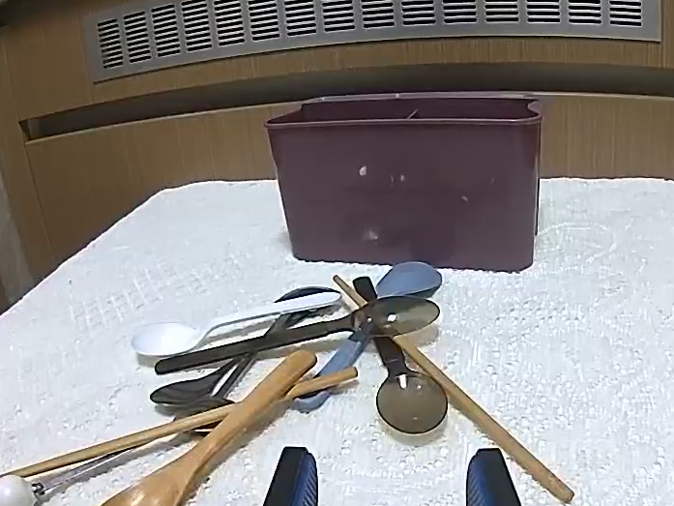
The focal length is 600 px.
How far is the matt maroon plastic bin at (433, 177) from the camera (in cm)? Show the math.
Real span: about 17.9 cm
Edges: (276, 172), (538, 185)
Span in pixels = sqrt((538 - 276)^2 + (185 - 172)^2) = 262 px
Depth = focal length * real span / span in pixels = 600 * 17.9 / 262 = 41.0 cm
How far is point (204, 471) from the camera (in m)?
0.25
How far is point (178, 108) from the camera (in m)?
0.59
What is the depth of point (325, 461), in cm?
25.8
